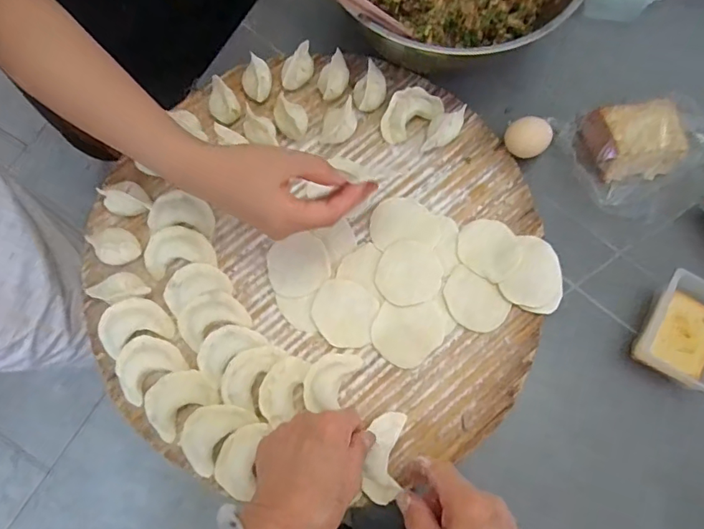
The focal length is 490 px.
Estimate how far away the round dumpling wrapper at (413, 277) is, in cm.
45.8
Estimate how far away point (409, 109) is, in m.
0.486
